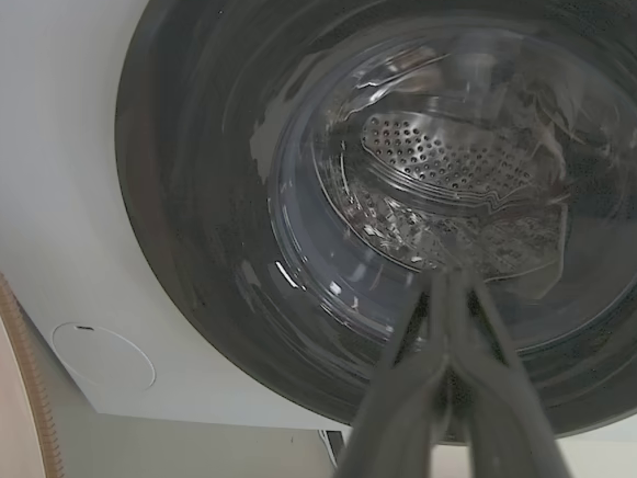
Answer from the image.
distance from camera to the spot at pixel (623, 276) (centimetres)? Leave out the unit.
38.3
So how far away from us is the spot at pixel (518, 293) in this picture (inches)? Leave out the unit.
17.9
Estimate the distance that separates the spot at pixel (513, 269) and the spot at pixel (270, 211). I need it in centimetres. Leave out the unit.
21.2
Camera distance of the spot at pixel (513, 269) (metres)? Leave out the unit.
0.446
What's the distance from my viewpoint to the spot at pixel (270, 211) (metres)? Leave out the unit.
0.429
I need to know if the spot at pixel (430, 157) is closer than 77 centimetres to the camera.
Yes.
